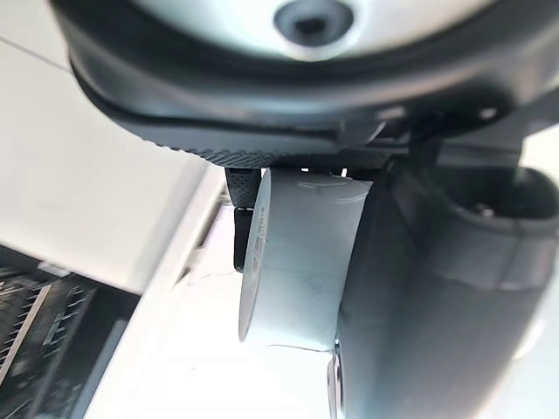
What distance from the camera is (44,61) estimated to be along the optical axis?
1.939 feet

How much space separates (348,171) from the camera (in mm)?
109

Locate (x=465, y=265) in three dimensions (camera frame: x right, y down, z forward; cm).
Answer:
(2.6, 0.6, 3.9)

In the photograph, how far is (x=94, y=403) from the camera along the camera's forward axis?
59.0 centimetres

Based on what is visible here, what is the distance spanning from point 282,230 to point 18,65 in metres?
0.883

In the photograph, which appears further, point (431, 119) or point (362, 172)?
point (362, 172)

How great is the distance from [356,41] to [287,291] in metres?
0.062

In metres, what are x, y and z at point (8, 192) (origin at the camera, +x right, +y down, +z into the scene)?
(-0.645, -0.070, 0.579)

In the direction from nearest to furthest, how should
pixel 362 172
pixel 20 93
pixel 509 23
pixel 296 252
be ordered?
1. pixel 509 23
2. pixel 296 252
3. pixel 362 172
4. pixel 20 93

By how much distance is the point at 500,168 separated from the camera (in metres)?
0.043

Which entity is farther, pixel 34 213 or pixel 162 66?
pixel 34 213

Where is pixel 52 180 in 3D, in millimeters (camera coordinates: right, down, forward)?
(-555, -99, 600)

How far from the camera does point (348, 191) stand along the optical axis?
3.49 inches

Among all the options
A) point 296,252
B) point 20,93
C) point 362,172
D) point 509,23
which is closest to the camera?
point 509,23

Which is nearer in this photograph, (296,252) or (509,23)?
(509,23)

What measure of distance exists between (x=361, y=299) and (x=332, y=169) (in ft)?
0.203

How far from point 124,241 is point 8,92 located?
0.425 meters

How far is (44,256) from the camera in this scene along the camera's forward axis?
1.962 ft

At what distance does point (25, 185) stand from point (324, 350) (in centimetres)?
81.0

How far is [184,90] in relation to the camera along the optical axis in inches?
1.76

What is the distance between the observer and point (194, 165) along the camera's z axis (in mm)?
646

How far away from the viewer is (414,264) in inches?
1.75

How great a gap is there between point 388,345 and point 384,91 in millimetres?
47
